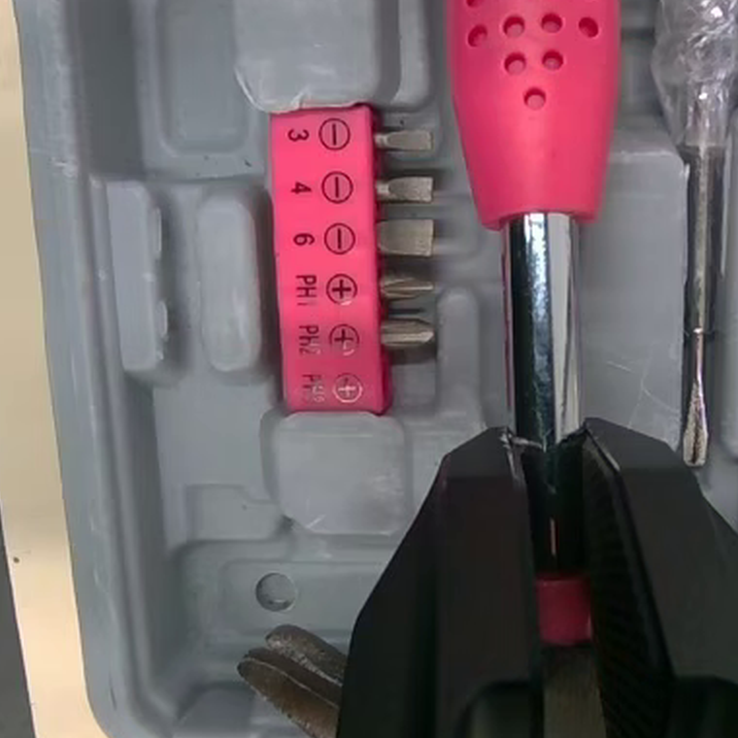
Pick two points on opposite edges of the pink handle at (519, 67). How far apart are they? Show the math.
Physical size: about 2.1 cm
Endpoints: (451, 69), (616, 66)
Size in pixels = sqrt((616 - 451)^2 + (69 - 66)^2) = 165 px
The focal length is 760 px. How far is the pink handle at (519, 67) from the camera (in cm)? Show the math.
Distance from the camera = focal length * physical size / size in pixels = 760 * 2.1 / 165 = 9.7 cm
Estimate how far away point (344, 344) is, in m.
0.12
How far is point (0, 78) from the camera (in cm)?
13.2
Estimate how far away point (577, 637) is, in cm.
9.3
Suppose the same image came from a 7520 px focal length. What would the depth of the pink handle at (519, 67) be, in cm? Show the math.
Distance from the camera = focal length * physical size / size in pixels = 7520 * 2.1 / 165 = 95.7 cm
